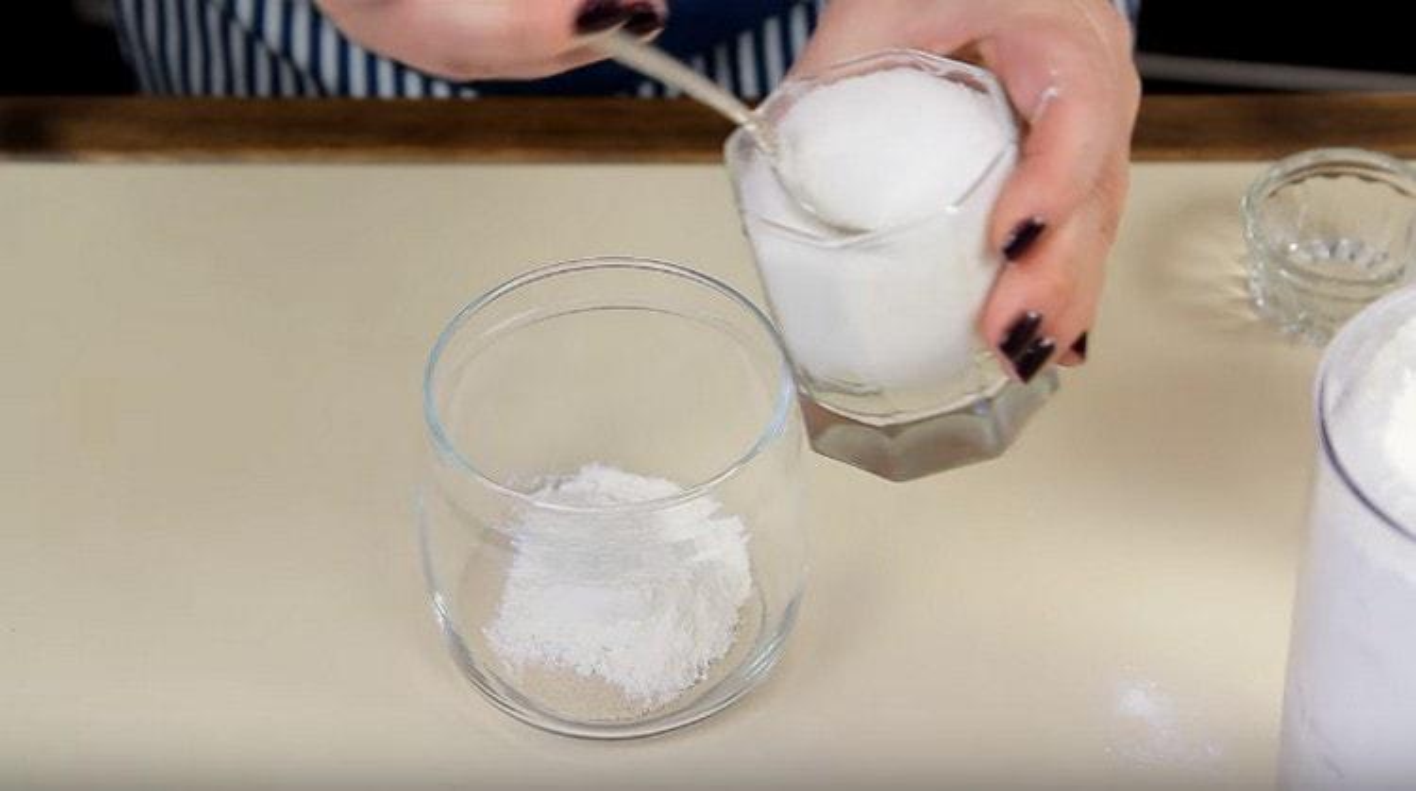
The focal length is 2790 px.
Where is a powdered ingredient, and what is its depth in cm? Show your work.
Pixel: (623, 586)
Opposite edges: (506, 584), (750, 588)
Size in the image = √((750 − 506)² + (588 − 584)²) = 244 px
True size ≈ 5.4 cm
Depth = focal length × true size ÷ size in the image = 2790 × 5.4 ÷ 244 = 61.7 cm
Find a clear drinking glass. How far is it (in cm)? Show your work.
Pixel: (593, 550)
Opposite edges: (608, 259), (616, 735)
Size in the image = √((616 − 608)² + (735 − 259)²) = 476 px
True size ≈ 10.8 cm
Depth = focal length × true size ÷ size in the image = 2790 × 10.8 ÷ 476 = 63.3 cm
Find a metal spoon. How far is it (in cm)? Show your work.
Pixel: (714, 100)
Opposite edges: (614, 29), (863, 229)
Size in the image = √((863 − 614)² + (229 − 29)²) = 319 px
True size ≈ 6.9 cm
Depth = focal length × true size ÷ size in the image = 2790 × 6.9 ÷ 319 = 60.3 cm
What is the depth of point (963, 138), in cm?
58.2
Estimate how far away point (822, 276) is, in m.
0.580
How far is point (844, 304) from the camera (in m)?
0.585
